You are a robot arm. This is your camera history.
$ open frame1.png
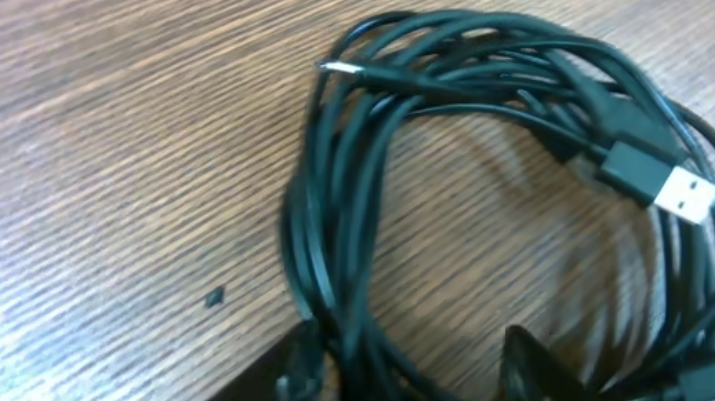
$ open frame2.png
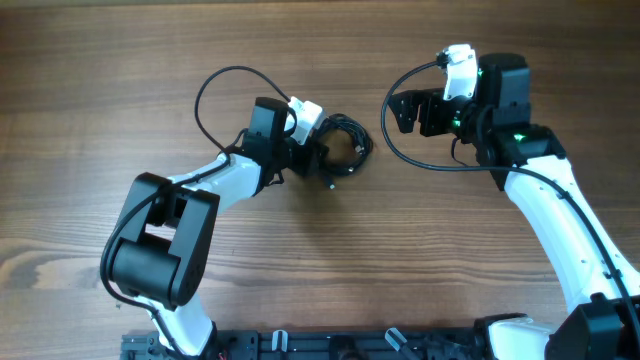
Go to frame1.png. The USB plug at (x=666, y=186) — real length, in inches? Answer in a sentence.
It measures roughly 1.1 inches.
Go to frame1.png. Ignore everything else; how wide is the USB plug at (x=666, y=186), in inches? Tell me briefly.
Roughly 0.4 inches.
